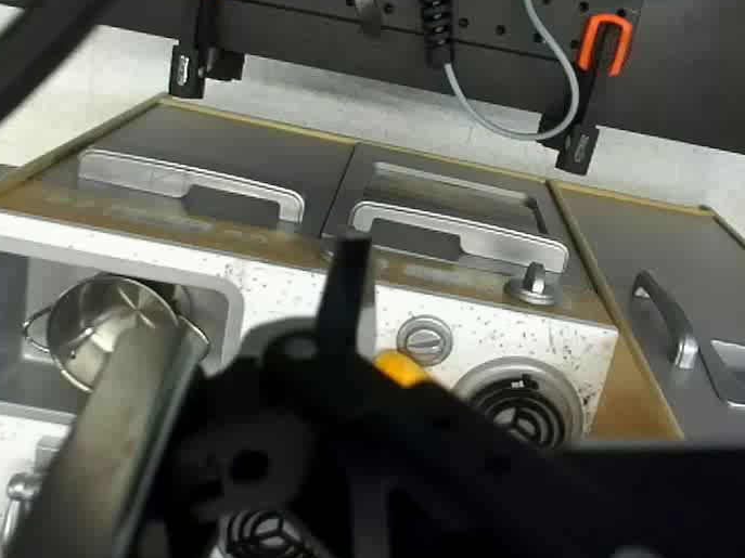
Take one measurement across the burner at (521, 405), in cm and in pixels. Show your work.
Actual size ≈ 8.9 cm
Edge pixels: (491, 382), (565, 439)
Size in the image = √((565 − 491)² + (439 − 382)²) = 93 px
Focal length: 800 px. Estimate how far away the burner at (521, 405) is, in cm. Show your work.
Distance from the camera = focal length × actual size ÷ size in the image = 800 × 8.9 ÷ 93 = 76.6 cm
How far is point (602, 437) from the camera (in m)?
0.728
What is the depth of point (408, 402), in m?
0.094
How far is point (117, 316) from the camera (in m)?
0.817
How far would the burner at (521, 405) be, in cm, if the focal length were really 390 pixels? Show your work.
Distance from the camera = focal length × actual size ÷ size in the image = 390 × 8.9 ÷ 93 = 37.3 cm
